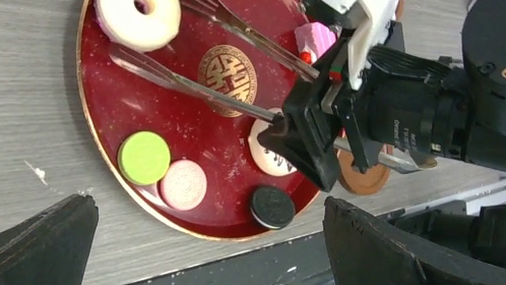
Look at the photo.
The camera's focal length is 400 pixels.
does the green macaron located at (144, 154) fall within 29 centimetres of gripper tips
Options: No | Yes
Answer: Yes
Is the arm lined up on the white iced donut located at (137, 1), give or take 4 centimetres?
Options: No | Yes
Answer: No
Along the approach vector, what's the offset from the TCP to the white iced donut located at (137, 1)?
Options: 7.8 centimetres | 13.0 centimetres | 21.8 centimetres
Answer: 21.8 centimetres
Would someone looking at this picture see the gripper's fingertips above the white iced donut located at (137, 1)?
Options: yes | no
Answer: no
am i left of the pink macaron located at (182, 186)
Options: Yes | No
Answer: No
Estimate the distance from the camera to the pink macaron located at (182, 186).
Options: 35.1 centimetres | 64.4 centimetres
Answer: 35.1 centimetres
